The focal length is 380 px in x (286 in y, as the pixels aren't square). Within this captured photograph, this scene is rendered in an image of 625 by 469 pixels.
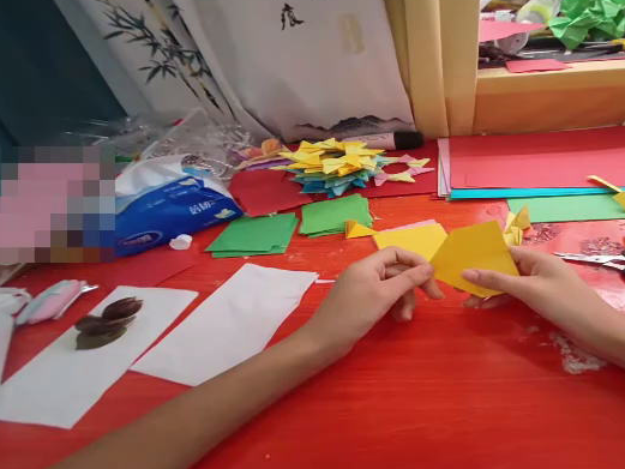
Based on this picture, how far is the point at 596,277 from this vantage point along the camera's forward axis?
281mm

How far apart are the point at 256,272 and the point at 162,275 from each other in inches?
4.07

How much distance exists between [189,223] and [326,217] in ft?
0.495

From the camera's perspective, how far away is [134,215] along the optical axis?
47.2 centimetres

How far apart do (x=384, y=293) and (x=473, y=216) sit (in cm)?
20.1

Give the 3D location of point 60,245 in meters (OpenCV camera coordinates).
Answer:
(-0.272, 0.013, 0.537)

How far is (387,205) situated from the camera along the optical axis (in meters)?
0.460

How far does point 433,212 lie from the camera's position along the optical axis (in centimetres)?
42.5

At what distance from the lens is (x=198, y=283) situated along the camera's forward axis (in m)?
0.424

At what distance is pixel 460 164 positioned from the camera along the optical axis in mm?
487

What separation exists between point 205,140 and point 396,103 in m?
0.300

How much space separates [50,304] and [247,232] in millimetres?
183

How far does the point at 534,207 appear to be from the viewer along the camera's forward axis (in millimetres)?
380

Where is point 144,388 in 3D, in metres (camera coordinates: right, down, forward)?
(-0.115, 0.148, 0.339)

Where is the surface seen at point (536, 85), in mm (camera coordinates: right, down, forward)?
(301, -274, 445)

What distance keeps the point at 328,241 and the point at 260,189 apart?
17.5cm

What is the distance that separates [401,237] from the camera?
39.7 cm

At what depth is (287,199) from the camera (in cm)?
51.7
